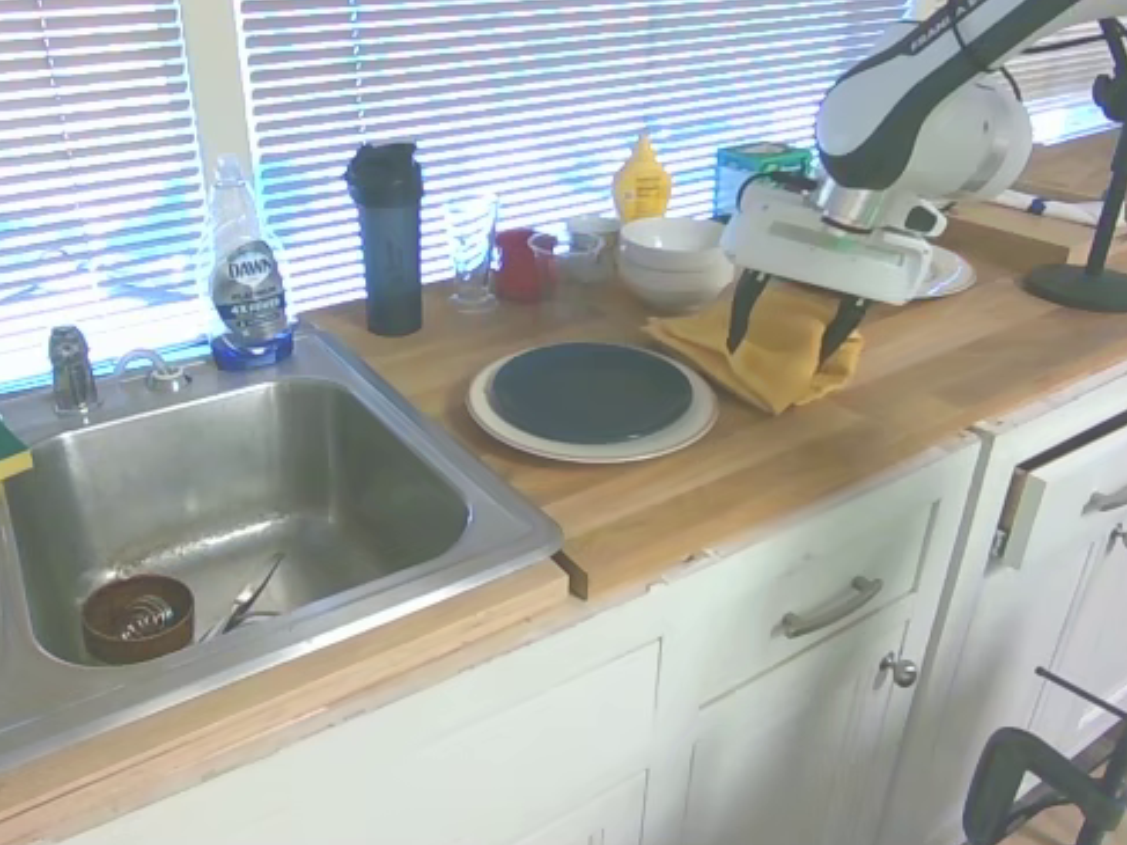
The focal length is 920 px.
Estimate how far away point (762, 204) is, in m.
0.880
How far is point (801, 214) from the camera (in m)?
0.881
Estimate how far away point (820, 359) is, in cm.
96.5
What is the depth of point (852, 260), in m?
0.902
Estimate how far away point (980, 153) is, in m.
0.727
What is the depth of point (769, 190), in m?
0.887
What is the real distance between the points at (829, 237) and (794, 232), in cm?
3.4
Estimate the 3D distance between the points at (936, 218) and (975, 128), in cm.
15.7
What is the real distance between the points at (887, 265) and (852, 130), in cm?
23.3
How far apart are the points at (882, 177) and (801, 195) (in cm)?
16.4
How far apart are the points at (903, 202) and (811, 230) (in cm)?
8.3
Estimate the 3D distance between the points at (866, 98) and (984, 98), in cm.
10.6
